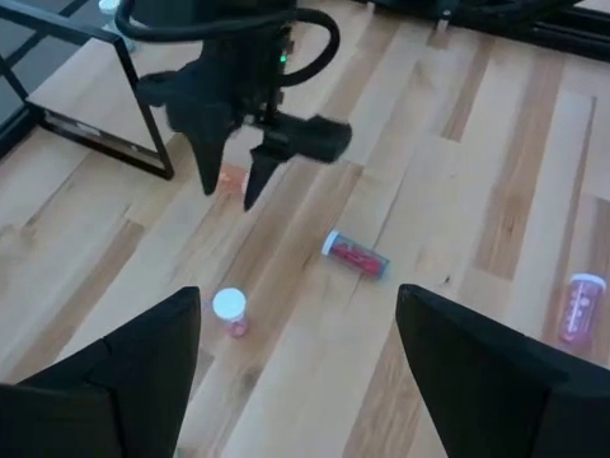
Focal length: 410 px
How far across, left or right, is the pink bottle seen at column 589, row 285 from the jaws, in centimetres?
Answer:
Right 28.5 cm.
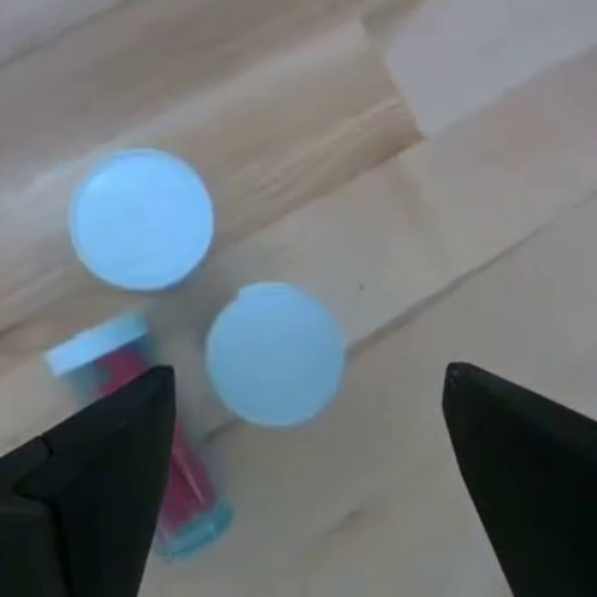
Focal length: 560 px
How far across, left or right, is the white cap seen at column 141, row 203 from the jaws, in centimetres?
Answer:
Left 3.1 cm.
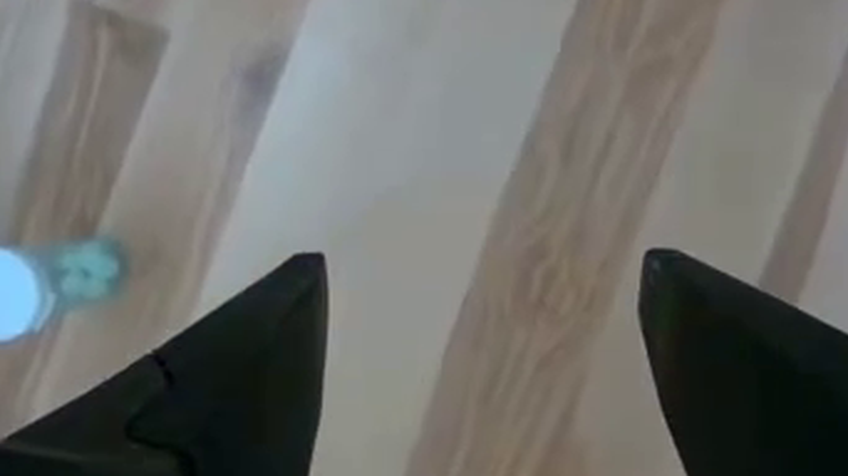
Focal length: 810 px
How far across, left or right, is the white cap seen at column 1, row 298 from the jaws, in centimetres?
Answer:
Left 12.6 cm.
